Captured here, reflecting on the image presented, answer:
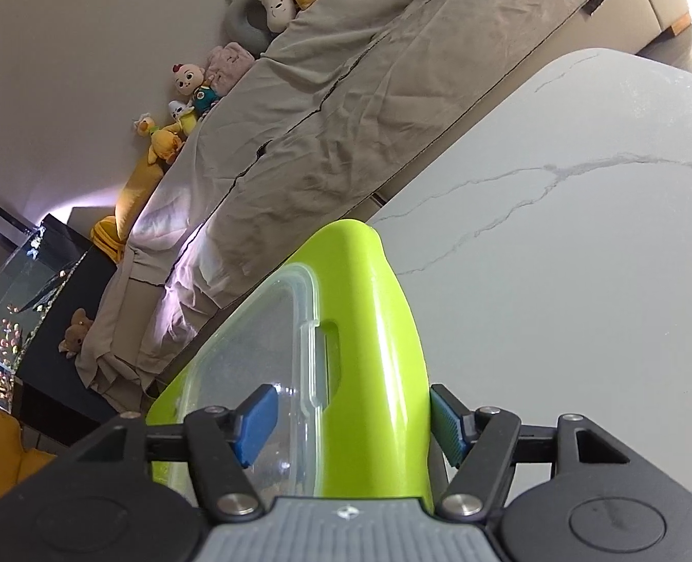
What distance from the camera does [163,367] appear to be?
1.253 m

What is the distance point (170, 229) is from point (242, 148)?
1.699ft

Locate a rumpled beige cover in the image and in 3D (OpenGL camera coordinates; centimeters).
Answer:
(348,111), at (0.6, 42.2, -88.6)

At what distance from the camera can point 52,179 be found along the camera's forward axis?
1571mm

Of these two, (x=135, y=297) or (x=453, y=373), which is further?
(x=135, y=297)

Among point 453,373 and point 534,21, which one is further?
point 534,21

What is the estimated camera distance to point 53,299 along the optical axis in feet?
4.544

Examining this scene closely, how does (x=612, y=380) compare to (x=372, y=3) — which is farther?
(x=372, y=3)

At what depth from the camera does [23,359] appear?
1.103 metres

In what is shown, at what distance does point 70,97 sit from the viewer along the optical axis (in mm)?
1336

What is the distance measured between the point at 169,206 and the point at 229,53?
71.3cm

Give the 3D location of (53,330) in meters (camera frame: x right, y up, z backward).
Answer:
(-1.269, -0.192, -1.288)

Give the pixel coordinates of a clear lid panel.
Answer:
(256, 347)

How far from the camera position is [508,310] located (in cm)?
29.8

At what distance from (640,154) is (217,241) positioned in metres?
1.060

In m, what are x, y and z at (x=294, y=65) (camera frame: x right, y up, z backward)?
(-0.190, 0.805, -1.256)

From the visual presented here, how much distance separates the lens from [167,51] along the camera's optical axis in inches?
52.13

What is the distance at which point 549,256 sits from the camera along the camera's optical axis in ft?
0.961

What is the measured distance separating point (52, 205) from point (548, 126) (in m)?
2.299
